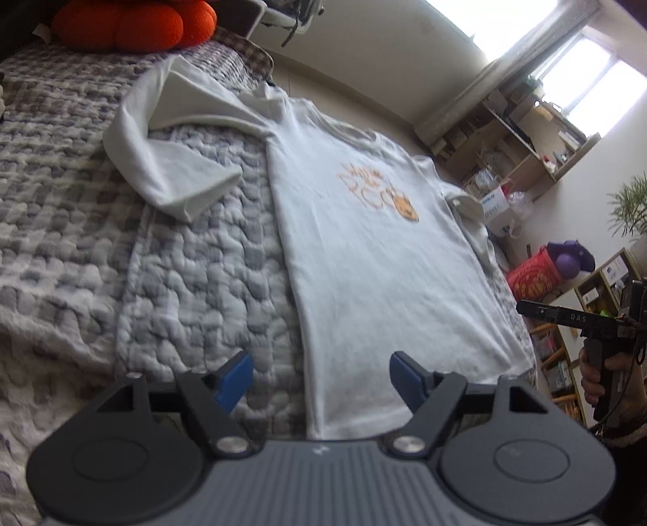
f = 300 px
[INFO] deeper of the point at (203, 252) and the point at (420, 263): The point at (420, 263).
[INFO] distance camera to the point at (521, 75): 1737 mm.
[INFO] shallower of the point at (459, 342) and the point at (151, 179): The point at (151, 179).
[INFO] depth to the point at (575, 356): 1193 mm.
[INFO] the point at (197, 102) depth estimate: 281 mm.
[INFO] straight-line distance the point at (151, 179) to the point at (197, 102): 147 mm.
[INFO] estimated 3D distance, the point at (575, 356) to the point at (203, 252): 1837 mm.
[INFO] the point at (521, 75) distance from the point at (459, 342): 2898 mm.
